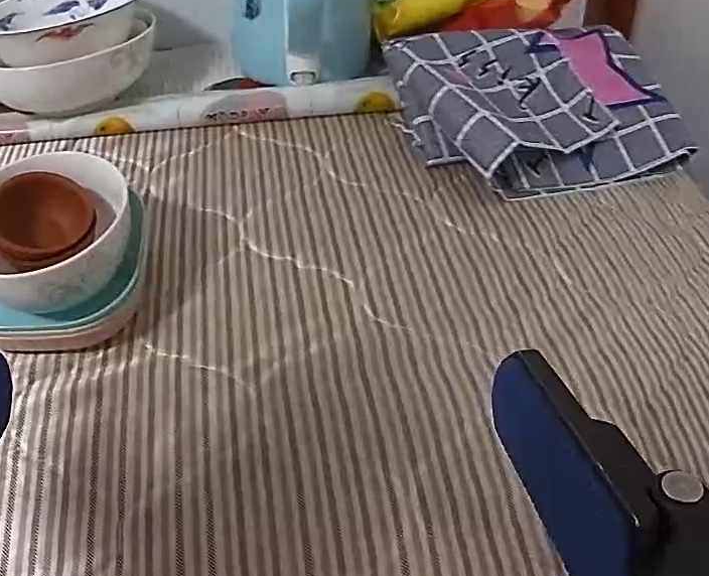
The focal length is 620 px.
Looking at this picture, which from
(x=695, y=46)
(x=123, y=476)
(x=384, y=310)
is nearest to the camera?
(x=123, y=476)

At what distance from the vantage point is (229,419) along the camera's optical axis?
13.79 inches

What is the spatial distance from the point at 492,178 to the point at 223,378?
279 mm

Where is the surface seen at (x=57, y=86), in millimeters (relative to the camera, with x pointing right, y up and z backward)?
(-266, 178, -491)

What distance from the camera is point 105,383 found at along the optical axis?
0.36 meters

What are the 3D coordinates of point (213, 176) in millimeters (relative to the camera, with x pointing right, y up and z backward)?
(-118, 92, -504)

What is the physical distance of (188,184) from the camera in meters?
0.49

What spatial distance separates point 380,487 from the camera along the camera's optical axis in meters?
0.33

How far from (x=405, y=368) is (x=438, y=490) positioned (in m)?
0.09

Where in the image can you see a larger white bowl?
(65, 75)

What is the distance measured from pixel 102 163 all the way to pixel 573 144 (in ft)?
1.28

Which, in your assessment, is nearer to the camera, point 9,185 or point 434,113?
point 9,185

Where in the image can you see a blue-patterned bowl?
(57, 21)

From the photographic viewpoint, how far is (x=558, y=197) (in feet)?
1.67

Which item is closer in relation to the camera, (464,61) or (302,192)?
(302,192)

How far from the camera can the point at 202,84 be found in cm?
61.5

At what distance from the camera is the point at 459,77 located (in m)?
0.53

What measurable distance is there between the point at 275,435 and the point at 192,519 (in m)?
0.07

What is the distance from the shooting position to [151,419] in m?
0.34
